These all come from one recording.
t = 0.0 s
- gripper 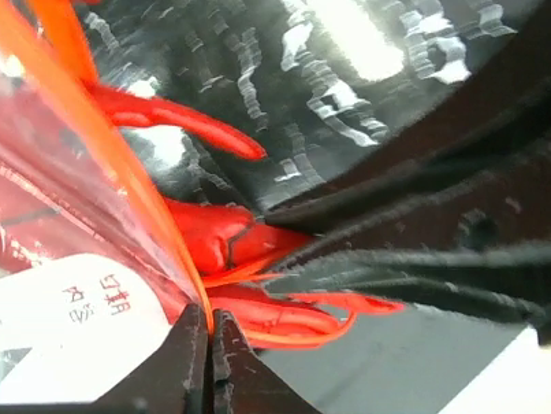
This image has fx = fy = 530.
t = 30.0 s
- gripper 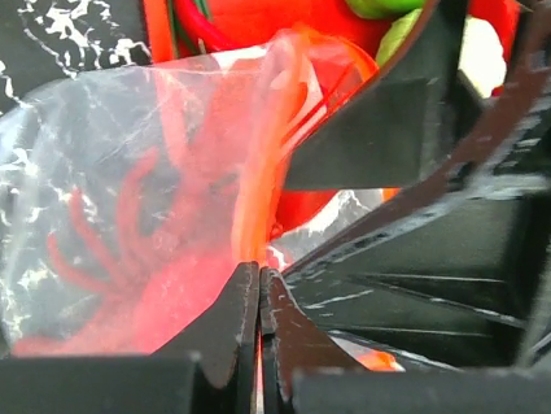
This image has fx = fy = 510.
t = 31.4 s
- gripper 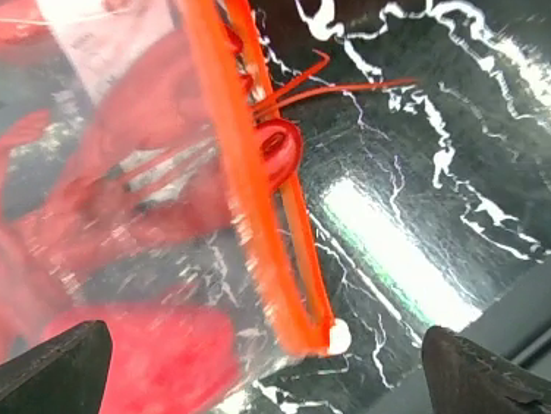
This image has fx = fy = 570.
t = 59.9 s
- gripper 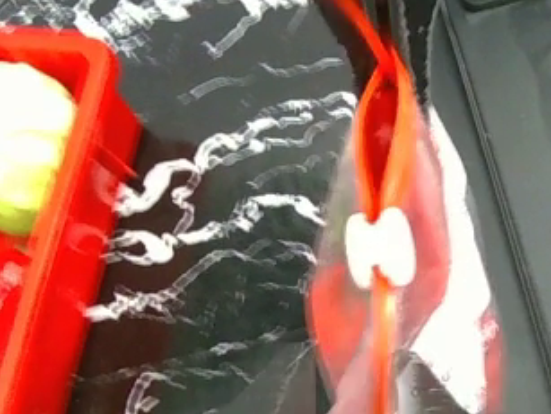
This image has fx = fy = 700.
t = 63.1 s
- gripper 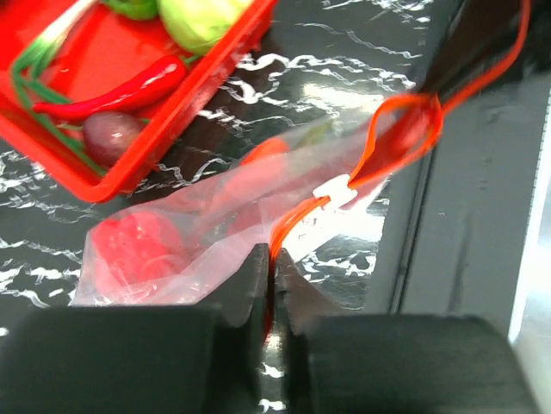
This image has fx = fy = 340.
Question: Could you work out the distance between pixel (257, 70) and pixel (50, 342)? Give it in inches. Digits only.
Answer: 15.5

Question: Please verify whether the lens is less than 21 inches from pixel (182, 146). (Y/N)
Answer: Y

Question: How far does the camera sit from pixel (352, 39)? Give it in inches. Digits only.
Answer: 15.4

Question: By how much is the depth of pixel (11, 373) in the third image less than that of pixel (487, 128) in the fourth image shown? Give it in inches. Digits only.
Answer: 12.8

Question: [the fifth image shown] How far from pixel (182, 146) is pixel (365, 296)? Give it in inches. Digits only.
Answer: 10.3

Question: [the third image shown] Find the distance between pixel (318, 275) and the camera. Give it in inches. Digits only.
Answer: 12.5

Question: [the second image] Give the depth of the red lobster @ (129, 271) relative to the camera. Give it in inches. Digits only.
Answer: 13.1

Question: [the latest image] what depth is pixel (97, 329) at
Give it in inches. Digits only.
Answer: 1.3

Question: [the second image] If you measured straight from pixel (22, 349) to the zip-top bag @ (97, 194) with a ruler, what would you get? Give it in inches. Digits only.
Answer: 5.0

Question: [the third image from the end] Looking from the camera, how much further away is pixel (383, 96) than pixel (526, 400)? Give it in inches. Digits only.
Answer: 9.1

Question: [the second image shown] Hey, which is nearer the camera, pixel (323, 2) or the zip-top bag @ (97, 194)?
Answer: zip-top bag @ (97, 194)

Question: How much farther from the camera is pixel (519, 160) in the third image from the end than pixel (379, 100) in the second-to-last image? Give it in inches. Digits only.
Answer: 6.1

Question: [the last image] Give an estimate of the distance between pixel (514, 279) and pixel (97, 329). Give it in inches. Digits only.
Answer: 17.2

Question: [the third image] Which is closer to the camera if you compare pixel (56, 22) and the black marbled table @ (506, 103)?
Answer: pixel (56, 22)

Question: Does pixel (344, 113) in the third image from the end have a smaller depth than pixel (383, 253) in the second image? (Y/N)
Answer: N

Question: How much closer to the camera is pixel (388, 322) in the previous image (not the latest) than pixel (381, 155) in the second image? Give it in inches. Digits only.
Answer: 3.1

